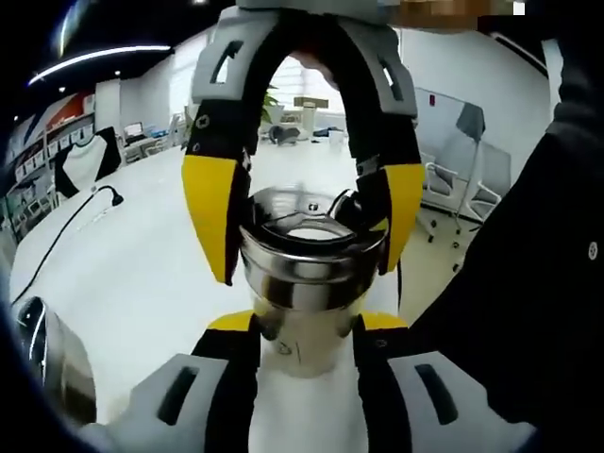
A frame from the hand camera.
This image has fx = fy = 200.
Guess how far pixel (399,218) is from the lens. 7 cm
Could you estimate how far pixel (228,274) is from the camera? 7 cm
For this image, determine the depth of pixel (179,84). 243 cm
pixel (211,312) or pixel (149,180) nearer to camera pixel (211,312)
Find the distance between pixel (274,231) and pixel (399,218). 5 cm
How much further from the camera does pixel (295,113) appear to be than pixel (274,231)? 162 cm
